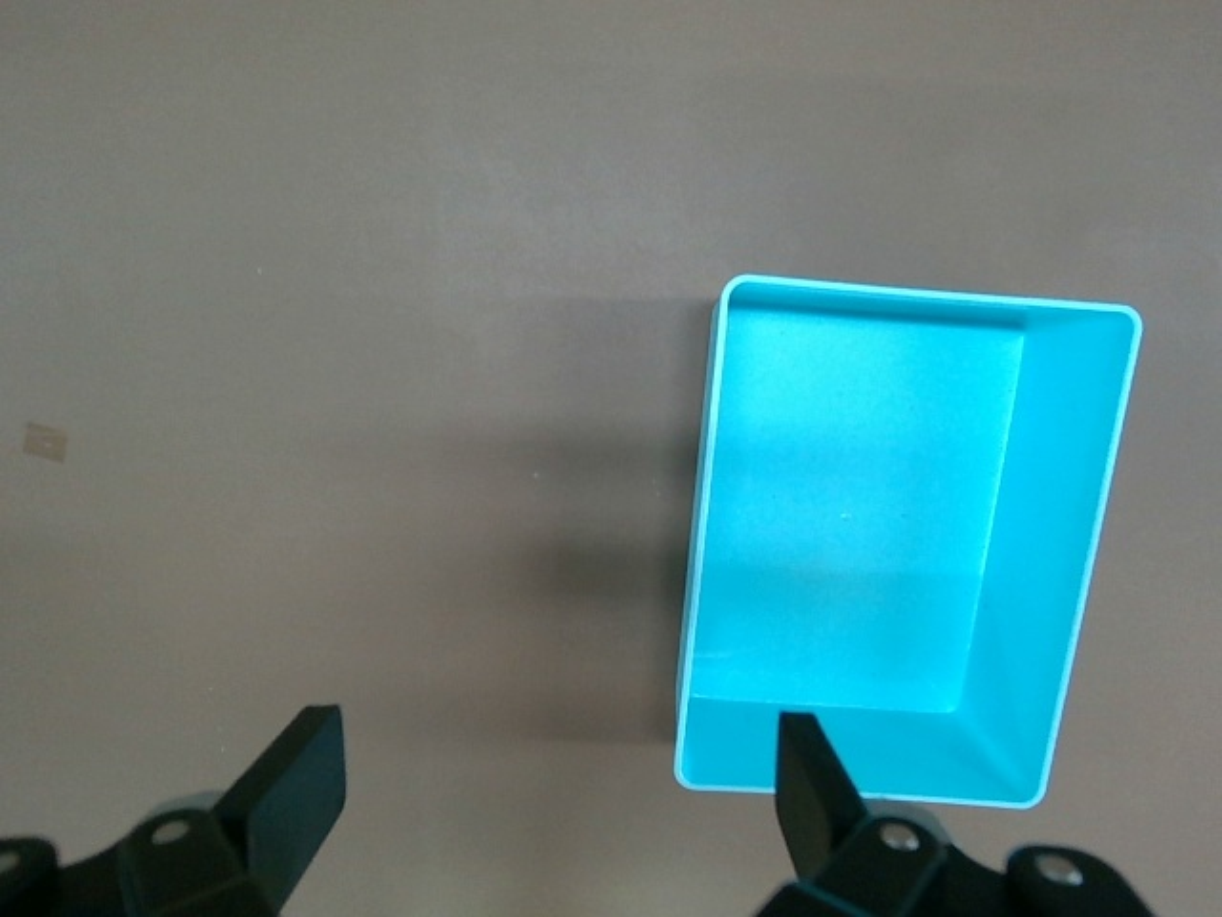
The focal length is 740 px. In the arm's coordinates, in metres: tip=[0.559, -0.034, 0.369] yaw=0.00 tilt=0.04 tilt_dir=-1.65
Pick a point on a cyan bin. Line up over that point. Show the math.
Cyan bin: at (917, 295)
Going straight down, the gripper lands at: (597, 463)
Error right in the picture ≈ 0.182 m
Error up in the picture ≈ 0.110 m
Picture right, in the arm's axes = (cos(yaw), sin(yaw)) = (cos(0.00), sin(0.00)) = (1.000, 0.000)
Picture up, in the arm's axes = (-sin(yaw), cos(yaw)) = (0.000, 1.000)
Move = error right × picture right + error up × picture up = 0.182 × (1.000, 0.000) + 0.110 × (0.000, 1.000) = (0.182, 0.110) m
Target = tip + move = (0.559, -0.034) + (0.182, 0.110) = (0.741, 0.076) m
Length of the move = √(0.182² + 0.110²) = 0.213 m
Lined up already (within 0.02 m)? 0.213 ≥ 0.02, so no
